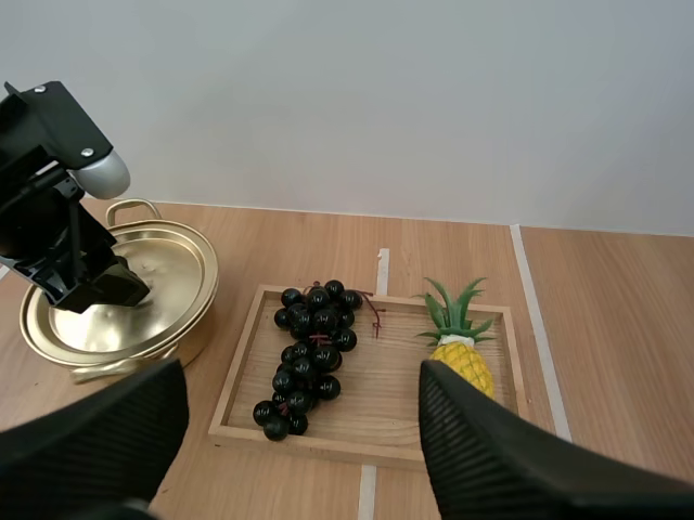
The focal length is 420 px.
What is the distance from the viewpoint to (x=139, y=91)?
455 mm

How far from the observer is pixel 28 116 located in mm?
256

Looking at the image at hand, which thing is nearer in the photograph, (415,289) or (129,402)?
(129,402)

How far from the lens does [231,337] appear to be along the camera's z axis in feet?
1.42

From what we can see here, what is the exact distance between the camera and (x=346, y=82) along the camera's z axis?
0.42 meters

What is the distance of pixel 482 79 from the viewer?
40.6 cm

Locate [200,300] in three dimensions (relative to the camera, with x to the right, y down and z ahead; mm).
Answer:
(-132, 33, 370)

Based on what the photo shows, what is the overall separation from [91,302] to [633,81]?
513 mm

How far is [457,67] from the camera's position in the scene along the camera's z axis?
15.75 inches

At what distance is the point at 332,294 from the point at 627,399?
287 millimetres

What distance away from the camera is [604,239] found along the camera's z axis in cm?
51.7

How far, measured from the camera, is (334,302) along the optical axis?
400mm

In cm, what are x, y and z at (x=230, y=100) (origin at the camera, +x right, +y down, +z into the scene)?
(-12.9, -17.6, 45.1)

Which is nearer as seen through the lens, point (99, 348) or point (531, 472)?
point (531, 472)

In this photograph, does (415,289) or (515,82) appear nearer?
(515,82)

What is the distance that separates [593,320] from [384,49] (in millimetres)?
346

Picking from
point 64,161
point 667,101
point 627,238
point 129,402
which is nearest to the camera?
point 129,402

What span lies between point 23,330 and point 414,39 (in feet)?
1.40

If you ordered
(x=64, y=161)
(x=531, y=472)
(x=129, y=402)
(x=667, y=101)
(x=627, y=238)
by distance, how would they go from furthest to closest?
(x=627, y=238)
(x=667, y=101)
(x=64, y=161)
(x=129, y=402)
(x=531, y=472)

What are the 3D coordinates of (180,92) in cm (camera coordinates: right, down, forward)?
(-18.3, -18.4, 45.1)

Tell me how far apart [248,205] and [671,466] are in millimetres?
517

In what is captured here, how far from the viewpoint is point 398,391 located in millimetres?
380

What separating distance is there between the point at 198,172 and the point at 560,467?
540mm
